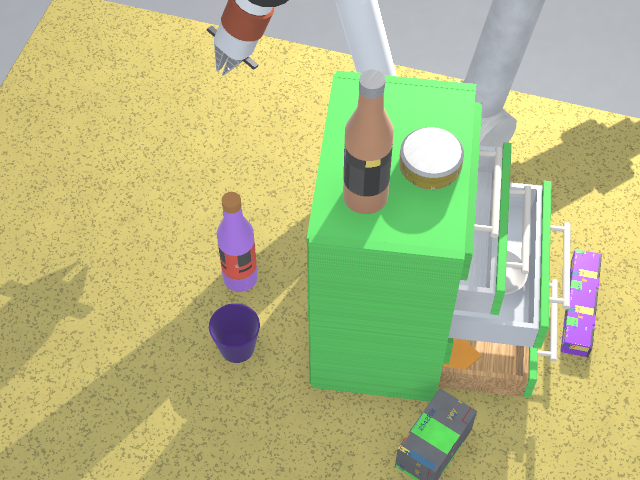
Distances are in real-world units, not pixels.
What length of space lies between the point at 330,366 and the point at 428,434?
184 millimetres

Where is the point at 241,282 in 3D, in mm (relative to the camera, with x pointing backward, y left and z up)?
(-1854, 133, -72)

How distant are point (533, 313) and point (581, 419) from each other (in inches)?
10.41

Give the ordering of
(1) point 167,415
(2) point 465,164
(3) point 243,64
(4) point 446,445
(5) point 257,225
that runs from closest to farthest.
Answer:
(2) point 465,164
(4) point 446,445
(1) point 167,415
(5) point 257,225
(3) point 243,64

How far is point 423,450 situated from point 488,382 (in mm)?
168

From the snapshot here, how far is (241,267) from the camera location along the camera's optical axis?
1814mm

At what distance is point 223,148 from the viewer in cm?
204.9

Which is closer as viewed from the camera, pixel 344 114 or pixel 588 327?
pixel 344 114

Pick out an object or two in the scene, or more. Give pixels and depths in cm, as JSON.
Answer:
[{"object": "box", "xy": [581, 303], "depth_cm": 182.5}]

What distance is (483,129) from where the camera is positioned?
6.002 ft

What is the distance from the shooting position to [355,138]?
52.22 inches

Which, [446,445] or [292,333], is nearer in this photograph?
[446,445]

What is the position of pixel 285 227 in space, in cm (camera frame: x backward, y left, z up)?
(-195.2, 6.1, 2.2)

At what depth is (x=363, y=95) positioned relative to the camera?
1274 millimetres

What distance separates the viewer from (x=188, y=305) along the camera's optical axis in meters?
1.86

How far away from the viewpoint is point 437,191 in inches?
57.65

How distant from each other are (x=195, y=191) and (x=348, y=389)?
1.586 ft

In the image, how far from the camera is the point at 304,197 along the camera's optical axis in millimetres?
1987
